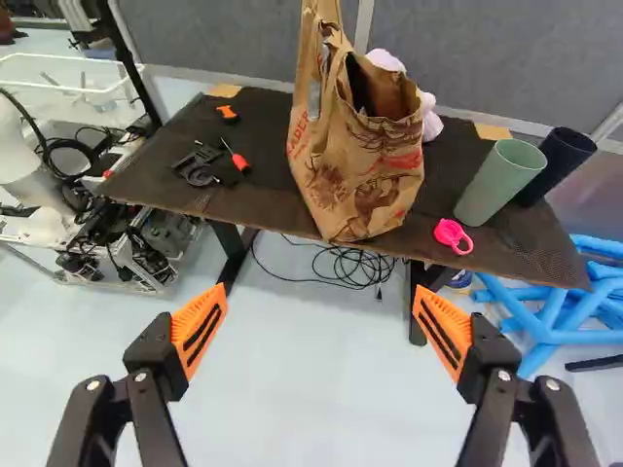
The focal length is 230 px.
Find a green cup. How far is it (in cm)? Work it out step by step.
Pixel: (502, 183)
Edges: (480, 166), (512, 198)
Size in pixels = sqrt((512 - 480)**2 + (198 - 166)**2) = 45 px
Real size ~ 8.4 cm
Distance from the camera = focal length * real size / size in pixels = 230 * 8.4 / 45 = 42.9 cm
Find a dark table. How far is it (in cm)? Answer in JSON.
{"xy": [247, 202], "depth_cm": 53.5}
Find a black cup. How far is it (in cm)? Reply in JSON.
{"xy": [561, 164], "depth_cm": 47.1}
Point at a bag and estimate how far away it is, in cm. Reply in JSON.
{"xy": [360, 180], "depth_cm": 40.4}
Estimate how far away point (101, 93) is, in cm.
69.8
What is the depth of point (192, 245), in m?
1.193
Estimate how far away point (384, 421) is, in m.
0.836
